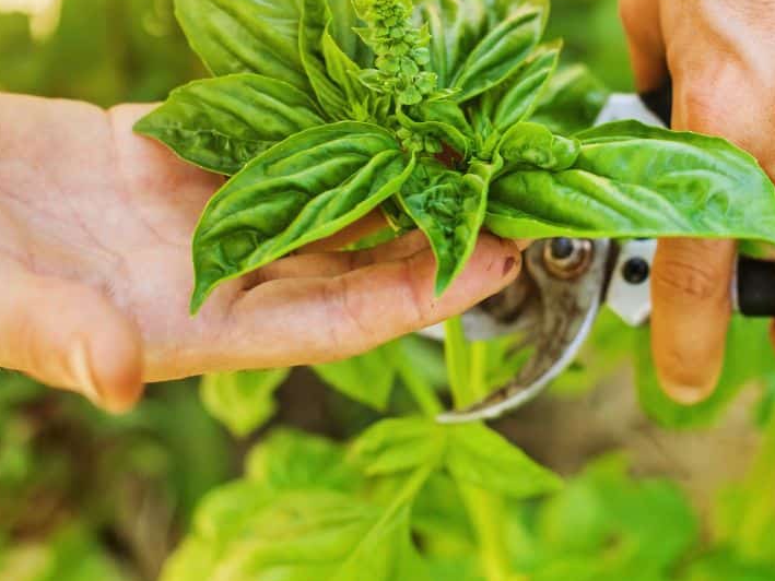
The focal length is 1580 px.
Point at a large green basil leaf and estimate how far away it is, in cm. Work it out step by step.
Location: (643, 191)
Edges: (491, 191), (774, 189)
Apparent size = √((774 − 491)² + (191 − 189)²) = 283 px
Real size ≈ 6.5 cm
Depth = focal length × real size / apparent size = 1580 × 6.5 / 283 = 36.3 cm
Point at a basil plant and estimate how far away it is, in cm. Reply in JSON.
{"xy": [399, 98], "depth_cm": 37.7}
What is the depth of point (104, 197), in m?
0.44
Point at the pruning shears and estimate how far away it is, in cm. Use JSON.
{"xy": [613, 272], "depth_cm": 45.6}
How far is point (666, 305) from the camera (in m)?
0.44
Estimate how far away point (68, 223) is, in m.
0.43
